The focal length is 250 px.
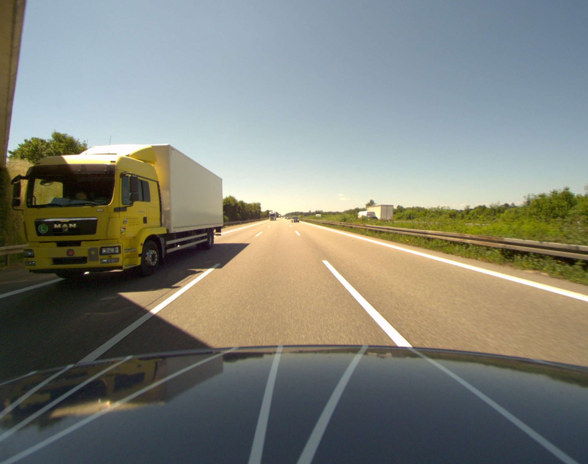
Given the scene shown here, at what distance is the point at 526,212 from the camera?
109ft

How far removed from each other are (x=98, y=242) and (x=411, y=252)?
1056 centimetres

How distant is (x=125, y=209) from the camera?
5998mm

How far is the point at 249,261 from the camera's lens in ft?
30.7

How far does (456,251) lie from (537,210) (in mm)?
32387

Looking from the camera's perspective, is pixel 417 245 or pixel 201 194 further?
pixel 417 245

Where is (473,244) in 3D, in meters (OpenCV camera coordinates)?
(5.92, 0.40, 8.73)

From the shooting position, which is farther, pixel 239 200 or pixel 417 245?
pixel 239 200

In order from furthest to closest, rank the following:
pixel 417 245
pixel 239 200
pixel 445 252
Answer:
1. pixel 239 200
2. pixel 417 245
3. pixel 445 252

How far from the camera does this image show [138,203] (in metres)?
5.73

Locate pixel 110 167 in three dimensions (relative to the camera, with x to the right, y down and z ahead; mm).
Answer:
(-4446, -1549, 5731)

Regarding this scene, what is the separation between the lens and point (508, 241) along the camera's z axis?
25.9ft

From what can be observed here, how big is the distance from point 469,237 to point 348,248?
15.2ft

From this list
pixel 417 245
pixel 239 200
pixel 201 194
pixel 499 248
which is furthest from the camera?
pixel 239 200

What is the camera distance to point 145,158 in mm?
7090

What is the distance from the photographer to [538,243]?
657cm

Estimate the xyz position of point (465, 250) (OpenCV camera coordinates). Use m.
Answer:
(6.16, 0.64, 9.55)

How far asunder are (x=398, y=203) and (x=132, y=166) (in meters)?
48.9

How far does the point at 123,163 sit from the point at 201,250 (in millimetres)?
6606

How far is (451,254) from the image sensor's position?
9299 mm

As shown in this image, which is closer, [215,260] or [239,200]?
[215,260]

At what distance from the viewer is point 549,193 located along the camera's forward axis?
3429cm

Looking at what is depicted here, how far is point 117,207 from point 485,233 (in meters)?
11.3
